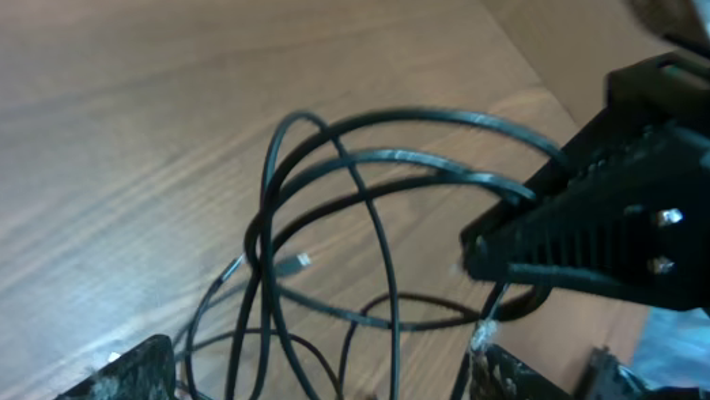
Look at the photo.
[request] Find the distance between pixel (289, 30) and the camera. Answer in cm.
[reply] Approximately 59.2 cm
[request] How much distance separates the camera from pixel (256, 150), in cm?
[reply] Approximately 48.1 cm
[request] I'd like to know how much farther pixel (157, 185) is than pixel (691, 75) from where the camera is. Answer in cm.
[reply] Approximately 24.0 cm
[request] What distance separates pixel (694, 148) from pixel (157, 185), in cm?
[reply] Approximately 39.2 cm
[request] Pixel (694, 148) — depth, in cm?
[reply] Approximately 13.2 cm
[request] If I'm looking through this camera, how far away is pixel (40, 267), in cm?
[reply] Approximately 32.6 cm
[request] If I'm looking through this camera, how far away is pixel (569, 49), in cm?
[reply] Approximately 87.6 cm
